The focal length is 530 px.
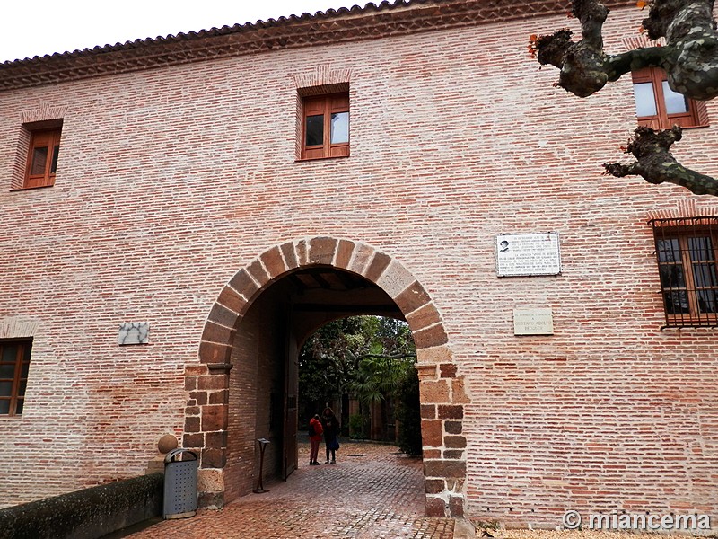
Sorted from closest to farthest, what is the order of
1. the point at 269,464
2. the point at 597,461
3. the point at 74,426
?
the point at 597,461 → the point at 74,426 → the point at 269,464

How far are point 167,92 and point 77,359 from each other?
454 centimetres

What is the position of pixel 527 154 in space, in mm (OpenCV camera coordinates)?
(2366, -1609, 7457)

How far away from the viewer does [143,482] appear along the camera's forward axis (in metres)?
6.55

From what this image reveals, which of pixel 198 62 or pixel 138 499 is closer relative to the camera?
pixel 138 499

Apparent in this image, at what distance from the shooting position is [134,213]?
8461 mm

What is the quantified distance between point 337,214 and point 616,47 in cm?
461

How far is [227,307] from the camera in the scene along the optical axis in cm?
775

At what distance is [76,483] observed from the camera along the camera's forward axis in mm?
7660

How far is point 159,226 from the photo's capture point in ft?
27.2

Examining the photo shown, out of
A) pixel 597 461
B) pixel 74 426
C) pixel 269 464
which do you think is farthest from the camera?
pixel 269 464

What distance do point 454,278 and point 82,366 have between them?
5.74m

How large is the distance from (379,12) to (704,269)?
19.2 ft

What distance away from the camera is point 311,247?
25.2ft

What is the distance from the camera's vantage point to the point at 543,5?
777 cm

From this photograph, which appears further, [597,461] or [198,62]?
[198,62]

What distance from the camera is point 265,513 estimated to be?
23.1ft

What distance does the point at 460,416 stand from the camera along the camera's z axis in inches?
265

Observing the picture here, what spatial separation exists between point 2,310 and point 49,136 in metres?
3.19

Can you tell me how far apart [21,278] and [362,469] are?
7.75m

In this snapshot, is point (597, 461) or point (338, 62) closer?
point (597, 461)

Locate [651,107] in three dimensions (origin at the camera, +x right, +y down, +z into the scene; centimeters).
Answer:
(412, -228, 748)

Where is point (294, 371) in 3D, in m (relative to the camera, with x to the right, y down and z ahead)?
(-1.42, 2.26, 11.75)
